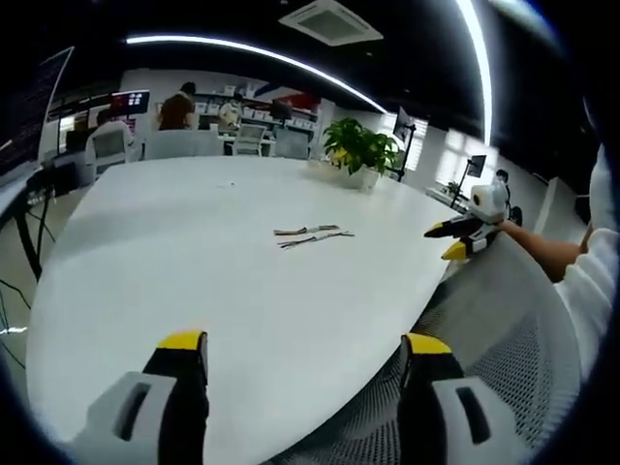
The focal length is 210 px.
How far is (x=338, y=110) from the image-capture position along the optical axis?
6325 millimetres

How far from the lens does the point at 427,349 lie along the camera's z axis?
0.268ft

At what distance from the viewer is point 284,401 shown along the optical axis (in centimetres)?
13.2

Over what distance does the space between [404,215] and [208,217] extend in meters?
0.681

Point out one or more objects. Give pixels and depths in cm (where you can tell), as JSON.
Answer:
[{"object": "potted plant", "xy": [360, 160], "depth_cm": 82.5}, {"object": "white table", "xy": [175, 252], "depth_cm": 26.2}, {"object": "cables", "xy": [300, 232]}]

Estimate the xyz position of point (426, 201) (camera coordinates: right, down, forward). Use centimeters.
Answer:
(86.1, -28.0, 127.4)

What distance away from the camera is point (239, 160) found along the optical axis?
0.992 m

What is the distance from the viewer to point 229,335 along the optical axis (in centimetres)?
17.8

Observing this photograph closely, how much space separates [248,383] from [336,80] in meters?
5.607

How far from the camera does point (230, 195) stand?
0.511 m

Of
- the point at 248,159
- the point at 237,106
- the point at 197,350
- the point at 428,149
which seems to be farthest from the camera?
the point at 428,149

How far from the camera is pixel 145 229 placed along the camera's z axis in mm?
288

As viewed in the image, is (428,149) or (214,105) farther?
(428,149)

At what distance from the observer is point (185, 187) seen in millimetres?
503

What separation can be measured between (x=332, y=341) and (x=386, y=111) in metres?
6.850

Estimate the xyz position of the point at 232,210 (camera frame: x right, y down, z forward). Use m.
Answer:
(-0.166, -0.067, 0.427)

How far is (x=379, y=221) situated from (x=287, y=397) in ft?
1.784

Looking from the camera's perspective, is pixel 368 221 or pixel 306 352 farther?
pixel 368 221
